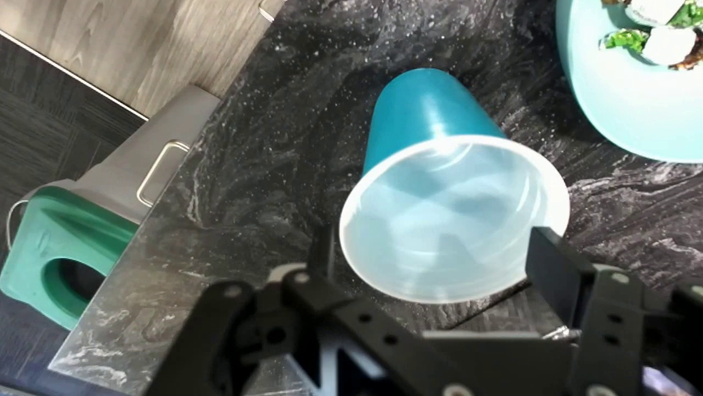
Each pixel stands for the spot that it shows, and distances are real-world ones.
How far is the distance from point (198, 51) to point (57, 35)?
14.72 inches

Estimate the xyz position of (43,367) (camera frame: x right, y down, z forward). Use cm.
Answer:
(-147.6, 79.8, 191.5)

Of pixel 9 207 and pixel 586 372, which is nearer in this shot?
pixel 586 372

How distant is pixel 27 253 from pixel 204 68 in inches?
26.79

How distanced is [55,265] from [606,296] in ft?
2.633

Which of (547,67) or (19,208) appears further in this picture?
(19,208)

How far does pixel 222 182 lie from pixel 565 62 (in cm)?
23.3

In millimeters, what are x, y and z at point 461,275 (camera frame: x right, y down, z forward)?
(58, 42, 221)

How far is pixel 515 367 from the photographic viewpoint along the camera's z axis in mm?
86

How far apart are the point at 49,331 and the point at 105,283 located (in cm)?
181.0

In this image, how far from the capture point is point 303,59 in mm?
243

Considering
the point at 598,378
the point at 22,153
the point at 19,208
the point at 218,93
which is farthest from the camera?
the point at 22,153

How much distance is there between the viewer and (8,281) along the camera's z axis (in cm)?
68.3

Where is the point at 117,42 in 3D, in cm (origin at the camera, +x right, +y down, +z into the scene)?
(-64.5, -42.4, 109.6)

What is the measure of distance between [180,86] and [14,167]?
69.0 cm

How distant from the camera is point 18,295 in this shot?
695mm

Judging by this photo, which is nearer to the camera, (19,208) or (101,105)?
(19,208)

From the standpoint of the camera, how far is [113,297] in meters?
0.389

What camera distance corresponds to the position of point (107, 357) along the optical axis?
1.494ft

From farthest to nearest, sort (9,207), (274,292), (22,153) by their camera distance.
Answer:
1. (9,207)
2. (22,153)
3. (274,292)

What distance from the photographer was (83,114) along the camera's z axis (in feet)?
4.049

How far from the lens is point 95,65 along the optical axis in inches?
44.81

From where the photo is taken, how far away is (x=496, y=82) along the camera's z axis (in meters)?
0.252
